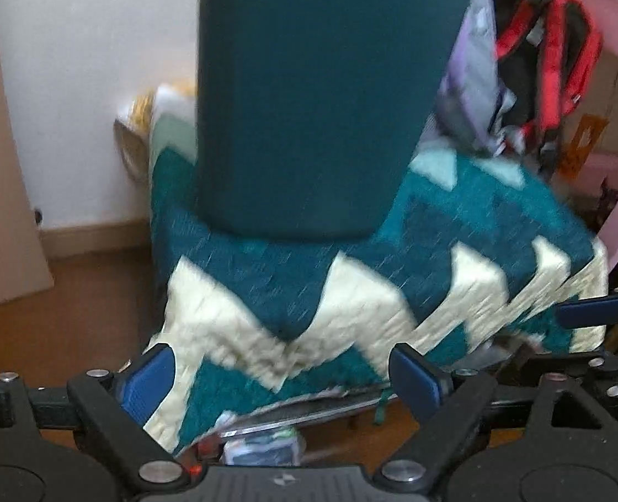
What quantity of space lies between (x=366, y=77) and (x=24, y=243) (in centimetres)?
68.3

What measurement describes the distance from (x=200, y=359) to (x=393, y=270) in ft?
0.631

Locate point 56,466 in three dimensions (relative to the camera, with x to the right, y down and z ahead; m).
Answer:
(-0.041, 0.036, 0.052)

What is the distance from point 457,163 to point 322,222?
1.032 feet

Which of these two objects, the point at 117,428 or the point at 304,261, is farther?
the point at 304,261

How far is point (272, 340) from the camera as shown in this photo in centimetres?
34.0

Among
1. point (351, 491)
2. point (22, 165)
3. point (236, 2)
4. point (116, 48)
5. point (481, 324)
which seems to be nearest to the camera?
point (351, 491)

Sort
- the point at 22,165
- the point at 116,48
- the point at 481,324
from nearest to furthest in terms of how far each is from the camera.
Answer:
the point at 481,324 → the point at 116,48 → the point at 22,165

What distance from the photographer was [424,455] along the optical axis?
63mm

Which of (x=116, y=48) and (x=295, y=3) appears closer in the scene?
(x=295, y=3)

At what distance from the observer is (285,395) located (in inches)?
17.14

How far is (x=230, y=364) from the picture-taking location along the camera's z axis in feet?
1.146

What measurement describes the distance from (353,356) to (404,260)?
106 mm

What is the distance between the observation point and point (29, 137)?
60.2 centimetres

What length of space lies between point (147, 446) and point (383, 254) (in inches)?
13.77

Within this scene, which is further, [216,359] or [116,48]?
[116,48]

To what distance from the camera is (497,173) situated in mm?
587

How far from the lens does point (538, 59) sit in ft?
1.876

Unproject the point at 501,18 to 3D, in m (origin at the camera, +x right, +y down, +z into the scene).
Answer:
(0.374, -0.437, 0.629)

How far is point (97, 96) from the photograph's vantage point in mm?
607

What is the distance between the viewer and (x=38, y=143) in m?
0.617

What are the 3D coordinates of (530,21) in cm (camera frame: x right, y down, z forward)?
(41.0, -41.2, 58.4)

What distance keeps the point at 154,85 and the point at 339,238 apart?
46.6 centimetres
